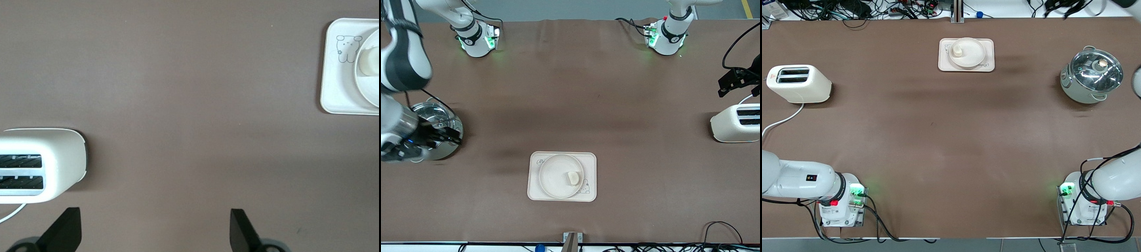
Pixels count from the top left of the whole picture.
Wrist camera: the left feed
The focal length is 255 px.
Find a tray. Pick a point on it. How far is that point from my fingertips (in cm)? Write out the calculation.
Where the fingertips would meet: at (155, 223), depth ~ 16.4 cm
Tray: at (333, 80), depth ~ 60.0 cm
Forward = object depth - fingertip depth = 60.0 - 16.4 = 43.6 cm
Right of the fingertips ~ 39.7 cm
Down from the fingertips ~ -17.6 cm
Total distance = sqrt(forward**2 + right**2 + down**2) = sqrt(43.6**2 + 39.7**2 + (-17.6)**2) = 61.5 cm
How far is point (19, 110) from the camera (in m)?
0.61
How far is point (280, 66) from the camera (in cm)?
60.1
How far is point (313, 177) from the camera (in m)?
0.62
